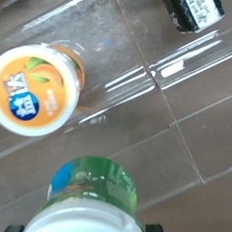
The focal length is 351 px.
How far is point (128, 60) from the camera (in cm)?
36.5
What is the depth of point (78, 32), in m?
0.359
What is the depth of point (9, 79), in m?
0.207
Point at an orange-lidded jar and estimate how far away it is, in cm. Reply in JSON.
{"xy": [34, 90], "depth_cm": 20.7}
